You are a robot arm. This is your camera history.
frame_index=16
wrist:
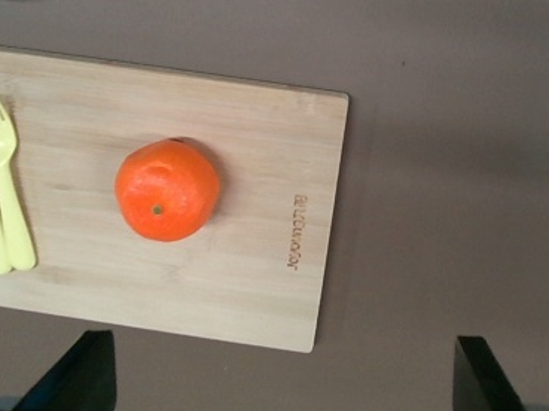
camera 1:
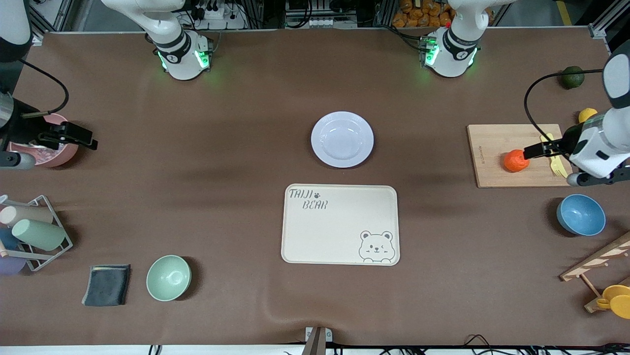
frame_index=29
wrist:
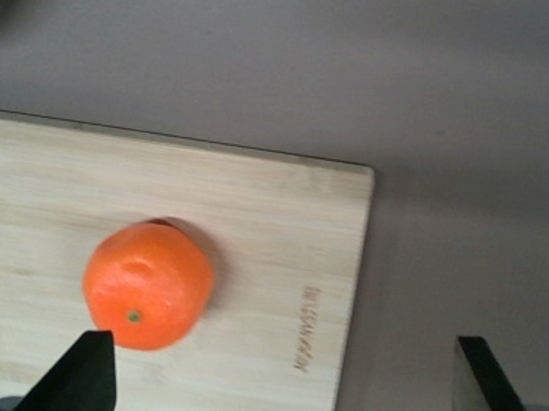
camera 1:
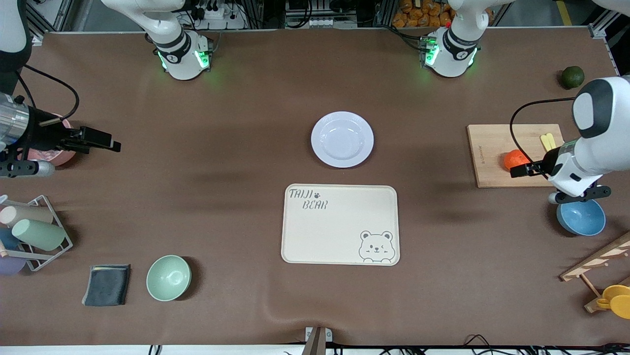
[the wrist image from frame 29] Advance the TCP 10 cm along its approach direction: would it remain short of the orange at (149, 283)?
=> yes
